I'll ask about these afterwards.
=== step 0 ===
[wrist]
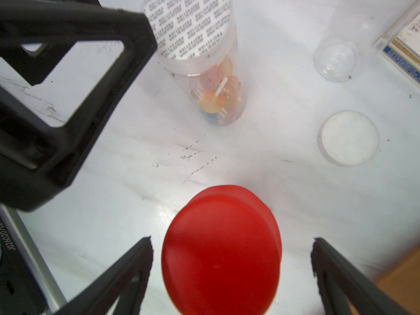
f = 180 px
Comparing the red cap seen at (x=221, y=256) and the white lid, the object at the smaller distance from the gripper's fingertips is the red cap.
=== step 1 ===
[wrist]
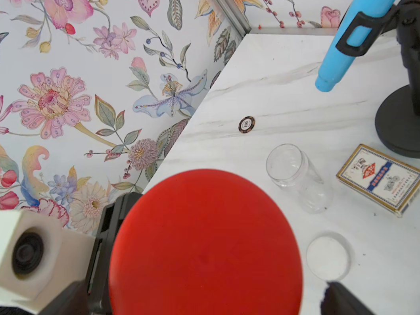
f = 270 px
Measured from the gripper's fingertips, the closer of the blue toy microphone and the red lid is the red lid.
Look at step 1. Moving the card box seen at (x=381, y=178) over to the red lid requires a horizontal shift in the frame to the left.
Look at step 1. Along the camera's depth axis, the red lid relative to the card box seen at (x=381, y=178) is closer.
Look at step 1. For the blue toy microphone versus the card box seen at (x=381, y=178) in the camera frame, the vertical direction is up.
